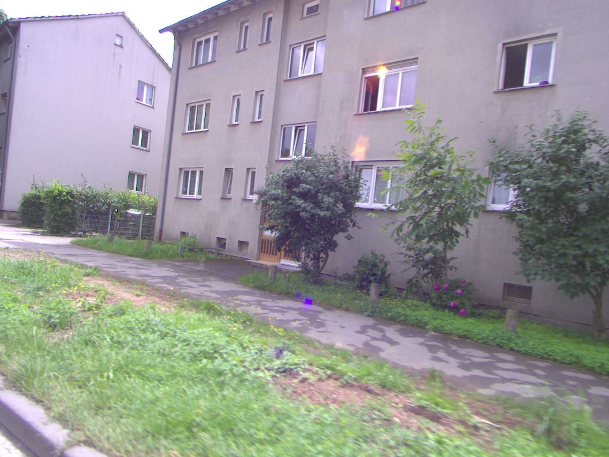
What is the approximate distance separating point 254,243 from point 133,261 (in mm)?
3854

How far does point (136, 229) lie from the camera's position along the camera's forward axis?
18.4 metres

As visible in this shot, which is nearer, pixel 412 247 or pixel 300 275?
pixel 412 247

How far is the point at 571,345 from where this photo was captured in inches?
216

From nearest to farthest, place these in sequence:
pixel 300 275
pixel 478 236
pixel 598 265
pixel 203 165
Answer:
pixel 598 265, pixel 478 236, pixel 300 275, pixel 203 165

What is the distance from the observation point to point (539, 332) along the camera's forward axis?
20.7 feet

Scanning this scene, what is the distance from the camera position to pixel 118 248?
1243 centimetres

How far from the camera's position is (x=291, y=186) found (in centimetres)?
895

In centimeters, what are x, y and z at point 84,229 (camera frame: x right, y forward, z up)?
(-949, 1658, -7)

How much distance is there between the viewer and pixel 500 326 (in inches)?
256

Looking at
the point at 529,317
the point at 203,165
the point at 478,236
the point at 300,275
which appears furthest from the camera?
the point at 203,165

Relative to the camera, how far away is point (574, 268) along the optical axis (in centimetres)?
652

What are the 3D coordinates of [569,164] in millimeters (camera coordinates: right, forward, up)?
(3988, 5529, 923)

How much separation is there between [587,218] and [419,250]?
333 cm

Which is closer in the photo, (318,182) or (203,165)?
(318,182)

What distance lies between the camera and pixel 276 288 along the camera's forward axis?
8093 mm

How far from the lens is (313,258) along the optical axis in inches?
357

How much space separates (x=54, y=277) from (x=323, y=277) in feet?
21.8

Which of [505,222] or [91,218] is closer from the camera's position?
[505,222]

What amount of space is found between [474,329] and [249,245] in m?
8.56

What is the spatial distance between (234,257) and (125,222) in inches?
298

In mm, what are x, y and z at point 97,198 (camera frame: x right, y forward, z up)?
(-8926, 16578, 1216)

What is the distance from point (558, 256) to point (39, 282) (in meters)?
8.08
